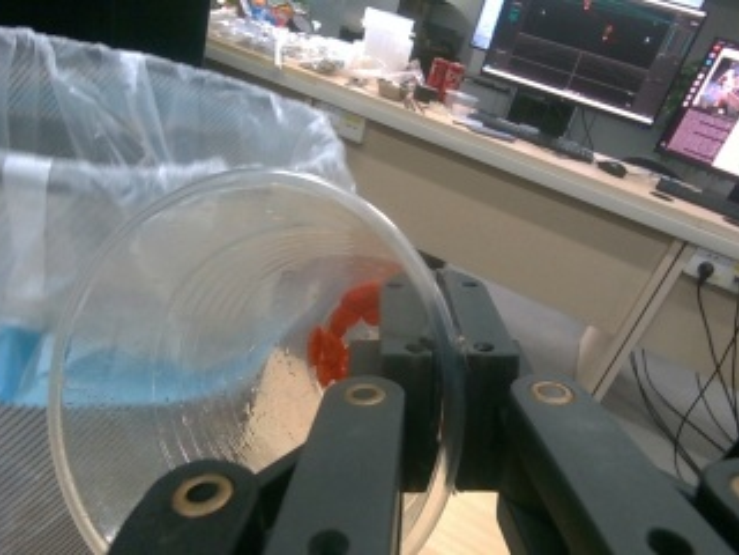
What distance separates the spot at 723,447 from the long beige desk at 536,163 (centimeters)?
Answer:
118.5cm
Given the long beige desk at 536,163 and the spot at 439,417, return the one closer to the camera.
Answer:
the spot at 439,417
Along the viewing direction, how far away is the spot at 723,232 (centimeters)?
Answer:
122.5cm
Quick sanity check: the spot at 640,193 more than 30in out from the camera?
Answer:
yep
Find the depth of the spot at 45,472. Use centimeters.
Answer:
23.4cm
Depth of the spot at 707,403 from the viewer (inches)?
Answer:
70.3in
